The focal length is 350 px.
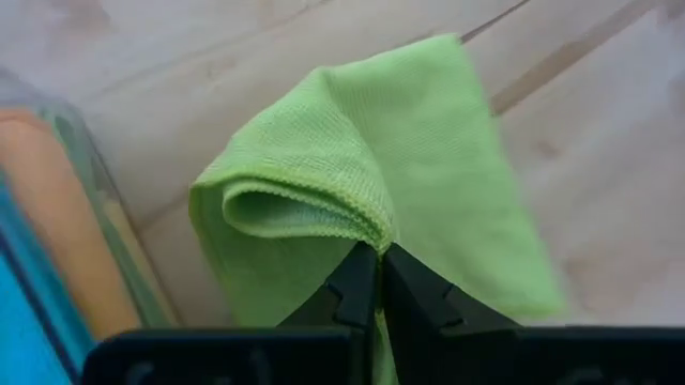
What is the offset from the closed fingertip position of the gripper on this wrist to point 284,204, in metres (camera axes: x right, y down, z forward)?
(-0.030, -0.016, 0.005)

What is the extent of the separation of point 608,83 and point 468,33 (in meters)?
0.10

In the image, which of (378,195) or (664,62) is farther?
(664,62)

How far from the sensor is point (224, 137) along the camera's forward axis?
166 millimetres

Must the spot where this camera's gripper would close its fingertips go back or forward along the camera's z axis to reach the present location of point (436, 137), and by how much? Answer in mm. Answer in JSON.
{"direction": "forward", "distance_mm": 60}

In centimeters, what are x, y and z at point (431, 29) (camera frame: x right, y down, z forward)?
(4.7, -9.0, 18.7)

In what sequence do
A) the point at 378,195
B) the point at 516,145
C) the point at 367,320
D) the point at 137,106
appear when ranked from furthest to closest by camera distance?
the point at 516,145
the point at 137,106
the point at 378,195
the point at 367,320

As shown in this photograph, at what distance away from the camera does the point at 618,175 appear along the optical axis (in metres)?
0.21

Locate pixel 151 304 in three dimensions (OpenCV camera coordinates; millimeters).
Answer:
(-88, 49, 155)

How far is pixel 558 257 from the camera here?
0.659 feet

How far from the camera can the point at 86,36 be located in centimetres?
15.5

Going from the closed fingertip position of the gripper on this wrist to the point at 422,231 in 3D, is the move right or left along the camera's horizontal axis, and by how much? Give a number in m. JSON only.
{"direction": "right", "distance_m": 0.026}

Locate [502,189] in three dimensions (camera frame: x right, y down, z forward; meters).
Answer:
(0.080, -0.003, 0.177)

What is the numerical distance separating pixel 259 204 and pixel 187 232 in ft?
0.22

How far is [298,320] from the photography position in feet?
0.20

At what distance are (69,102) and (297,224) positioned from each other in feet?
0.42

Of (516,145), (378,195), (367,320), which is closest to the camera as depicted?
(367,320)

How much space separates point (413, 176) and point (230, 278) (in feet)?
0.31

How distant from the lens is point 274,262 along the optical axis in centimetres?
13.9

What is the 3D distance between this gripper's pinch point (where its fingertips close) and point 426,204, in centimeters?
6.6

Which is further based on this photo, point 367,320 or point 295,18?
point 295,18

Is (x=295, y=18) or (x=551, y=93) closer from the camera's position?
(x=295, y=18)

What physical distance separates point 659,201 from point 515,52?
132 mm

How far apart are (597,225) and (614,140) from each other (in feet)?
0.17

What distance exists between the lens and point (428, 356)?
0.199 ft

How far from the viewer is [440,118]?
6.71 inches

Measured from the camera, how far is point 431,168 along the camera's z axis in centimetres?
16.8
